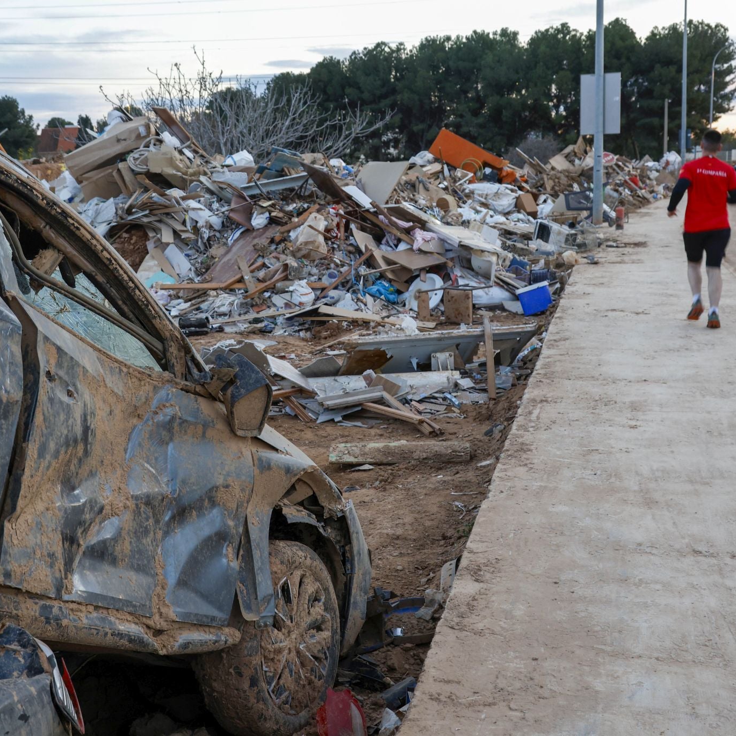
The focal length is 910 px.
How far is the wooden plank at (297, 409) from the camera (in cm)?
960.9
